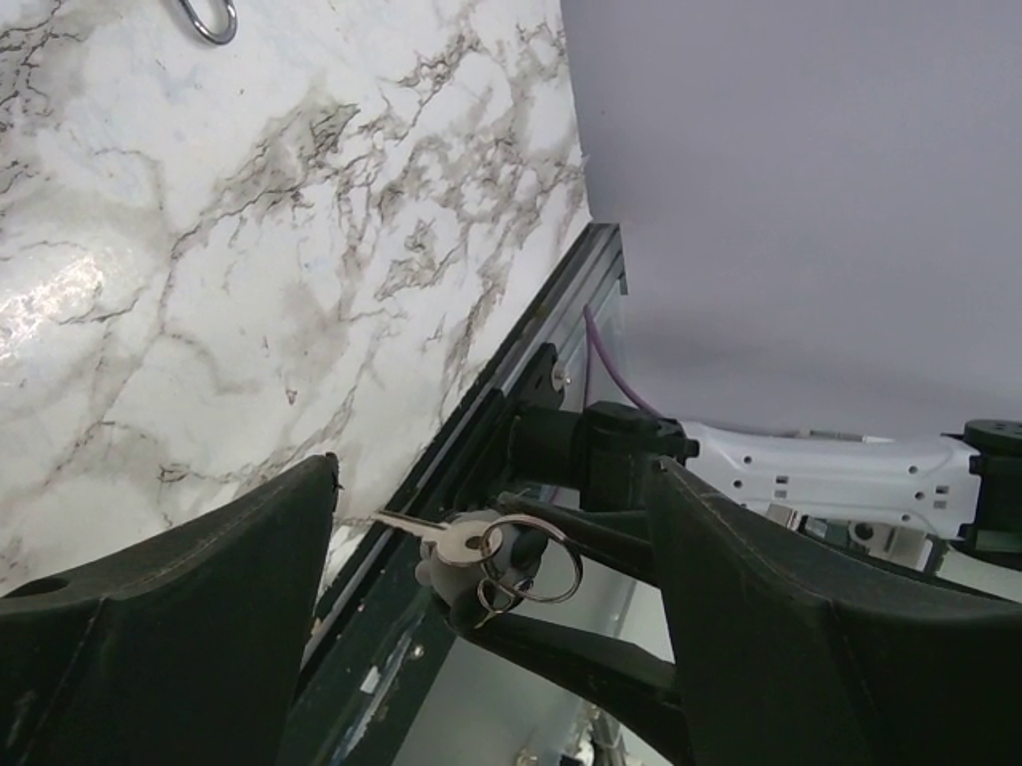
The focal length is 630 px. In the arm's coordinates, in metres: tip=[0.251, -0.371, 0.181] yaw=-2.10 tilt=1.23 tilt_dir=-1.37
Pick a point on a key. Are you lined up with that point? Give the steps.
Key: at (465, 544)
Where the gripper would land, going straight down: (83, 406)
Error right in the image ≈ -0.011 m, ignoring height (the point only appears right of the landing spot because of the viewpoint)
Error up in the image ≈ -0.015 m
Image right, in the arm's axes = (cos(yaw), sin(yaw)) = (cos(-2.10), sin(-2.10)) = (-0.505, -0.863)
Image up, in the arm's axes = (-sin(yaw), cos(yaw)) = (0.863, -0.505)
Move = error right * image right + error up * image up = -0.011 * (-0.505, -0.863) + (-0.015) * (0.863, -0.505) = (-0.007, 0.017) m
Target = tip + move = (0.251, -0.371) + (-0.007, 0.017) = (0.244, -0.354) m
Length of the move = sqrt((-0.007)^2 + 0.017^2) = 0.018 m
Lined up (within 0.02 m)? 0.018 < 0.02, so yes
